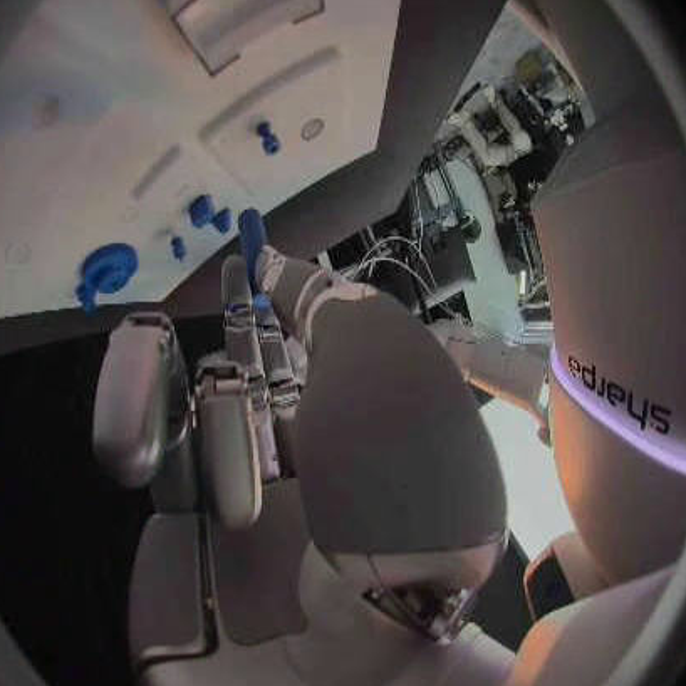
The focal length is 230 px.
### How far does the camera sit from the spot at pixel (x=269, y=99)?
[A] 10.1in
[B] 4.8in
B

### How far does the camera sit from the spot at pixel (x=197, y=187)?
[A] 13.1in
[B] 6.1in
B

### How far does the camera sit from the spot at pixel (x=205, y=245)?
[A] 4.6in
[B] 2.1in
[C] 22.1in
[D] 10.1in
D

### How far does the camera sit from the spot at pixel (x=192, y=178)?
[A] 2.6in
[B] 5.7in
B

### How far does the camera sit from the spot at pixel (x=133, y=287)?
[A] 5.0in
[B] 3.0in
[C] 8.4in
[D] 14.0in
C

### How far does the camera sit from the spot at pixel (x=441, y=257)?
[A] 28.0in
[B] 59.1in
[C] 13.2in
B

